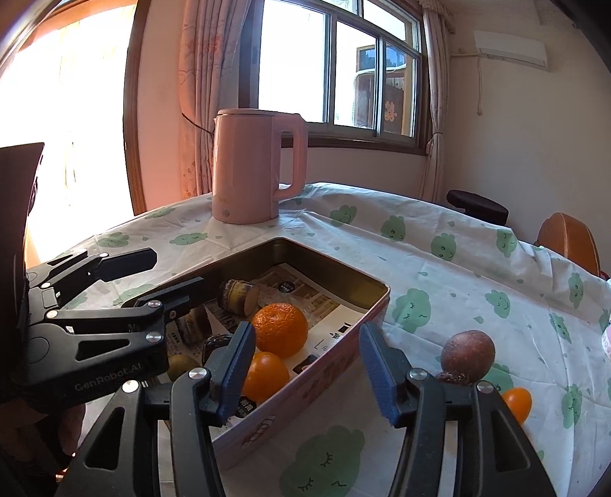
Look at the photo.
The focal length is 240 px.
**Given point (x=442, y=154) and point (x=247, y=82), return the one farther from the camera. Answer in a sentence.**
Point (x=442, y=154) is the more distant one.

**Give me the range from the camera to point (x=372, y=199). Answer in a sentence.**
Point (x=372, y=199) sits about 42.8 centimetres away.

**Relative to the camera, is point (x=293, y=445) farther off than point (x=477, y=175)? True or false?**
False

**Point (x=423, y=400) from point (x=477, y=175), distance? Tell me briefly.**
Around 256.5 centimetres.

**Please report the distance between the lens and point (x=423, y=400). Answer in a sentence.**
Point (x=423, y=400) sits about 5.8 centimetres away.

**Depth reading at point (x=288, y=396)? Answer in a sentence.**
I'd say 11.7 centimetres.

**How far is point (x=442, y=154) from point (x=247, y=82)? Tell me briefly.**
About 185.6 centimetres, straight-line.

